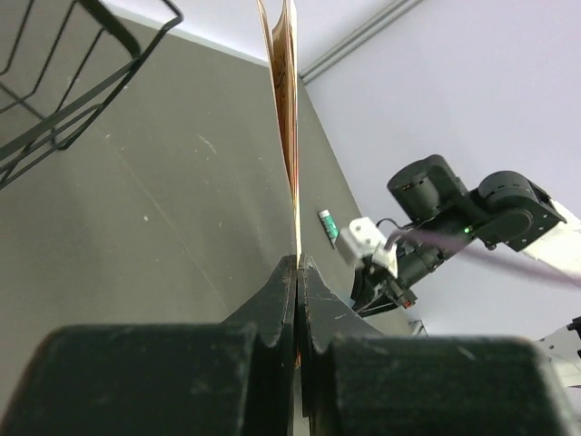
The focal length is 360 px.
Q: I'm checking: the spot at x=526, y=264 further than 200 centimetres from the camera? Yes or no?
A: No
Q: Which is nearer to the camera, would you say: the spot at x=64, y=193 or the spot at x=541, y=285?
A: The spot at x=64, y=193
Q: Q: distance between the spot at x=14, y=329 and the spot at x=40, y=21?
A: Roughly 34.4 centimetres
Q: what is distance of the spot at x=14, y=329 to the camera
A: Roughly 28.1 centimetres
Q: Depth to the spot at x=317, y=276, please.
A: Roughly 11.5 centimetres
Q: I want to know how far the spot at x=64, y=193 is from the spot at x=317, y=276.
A: Roughly 33.7 centimetres
Q: For this image, determine the depth of the spot at x=360, y=139.
A: Roughly 93.5 centimetres
